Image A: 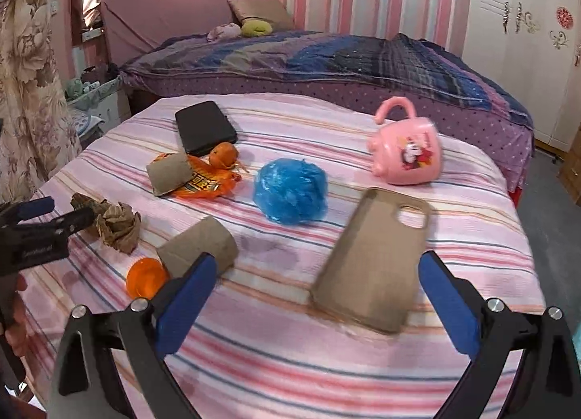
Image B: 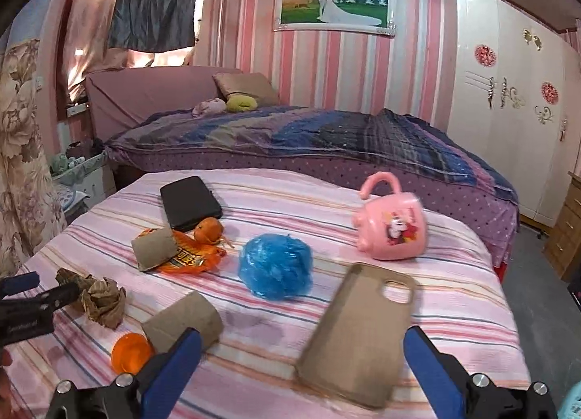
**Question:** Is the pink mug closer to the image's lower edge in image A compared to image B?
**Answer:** no

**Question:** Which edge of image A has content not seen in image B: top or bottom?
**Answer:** bottom

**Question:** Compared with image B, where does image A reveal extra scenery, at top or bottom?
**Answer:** bottom

